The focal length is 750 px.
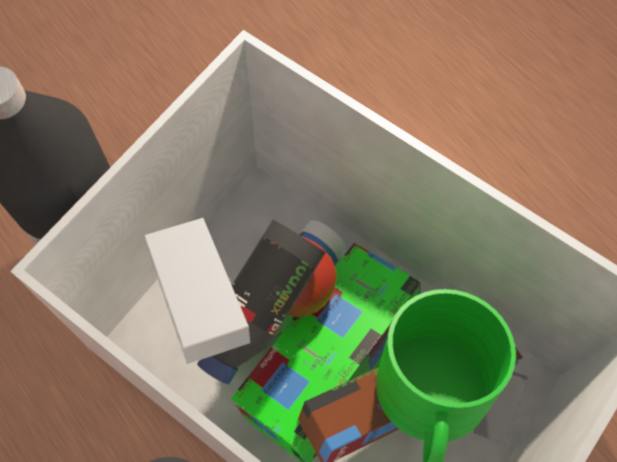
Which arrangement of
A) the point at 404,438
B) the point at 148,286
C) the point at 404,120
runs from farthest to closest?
1. the point at 404,120
2. the point at 148,286
3. the point at 404,438

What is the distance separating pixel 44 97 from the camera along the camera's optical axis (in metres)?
0.52

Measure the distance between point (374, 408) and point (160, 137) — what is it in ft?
0.89

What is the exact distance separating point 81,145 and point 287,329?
0.24 m

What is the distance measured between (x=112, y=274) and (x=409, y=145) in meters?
0.28

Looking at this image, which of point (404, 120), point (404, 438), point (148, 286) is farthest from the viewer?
point (404, 120)

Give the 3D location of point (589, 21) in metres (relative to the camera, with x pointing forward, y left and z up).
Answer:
(0.884, -0.327, 0.244)

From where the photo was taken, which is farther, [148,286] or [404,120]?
[404,120]

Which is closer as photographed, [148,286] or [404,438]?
[404,438]

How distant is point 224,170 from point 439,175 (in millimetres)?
239

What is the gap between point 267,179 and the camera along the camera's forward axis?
794 millimetres

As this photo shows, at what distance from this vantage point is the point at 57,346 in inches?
28.44

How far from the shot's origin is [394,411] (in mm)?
567

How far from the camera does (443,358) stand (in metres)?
0.61

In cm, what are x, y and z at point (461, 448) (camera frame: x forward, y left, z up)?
(68.9, -13.9, -19.9)

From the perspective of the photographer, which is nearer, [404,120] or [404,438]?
[404,438]

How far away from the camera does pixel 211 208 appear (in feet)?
2.49

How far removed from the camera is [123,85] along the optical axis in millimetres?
841

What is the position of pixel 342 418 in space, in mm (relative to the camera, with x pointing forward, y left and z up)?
(582, -26, -145)

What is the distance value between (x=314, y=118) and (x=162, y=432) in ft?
1.05

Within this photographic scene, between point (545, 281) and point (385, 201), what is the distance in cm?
15.3

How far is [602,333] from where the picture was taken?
0.60 meters

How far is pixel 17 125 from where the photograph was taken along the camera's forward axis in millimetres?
491
